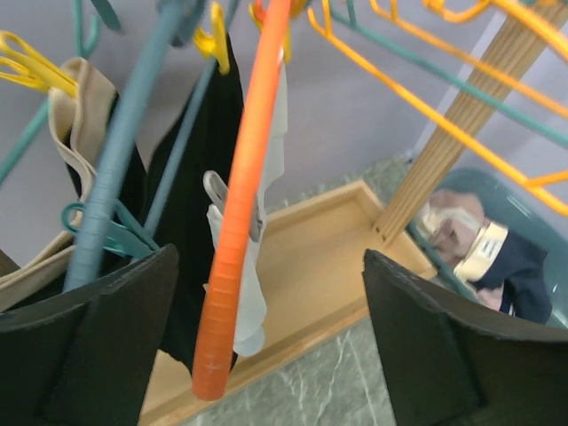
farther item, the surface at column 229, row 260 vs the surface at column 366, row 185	the surface at column 366, row 185
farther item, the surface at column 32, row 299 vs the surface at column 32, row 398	the surface at column 32, row 299
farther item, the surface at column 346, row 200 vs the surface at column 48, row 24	the surface at column 346, row 200
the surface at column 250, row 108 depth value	0.149 meters
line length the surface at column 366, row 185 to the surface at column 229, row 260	0.690 meters
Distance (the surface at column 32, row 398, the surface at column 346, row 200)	0.686 meters
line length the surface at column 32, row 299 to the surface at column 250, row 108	0.176 meters
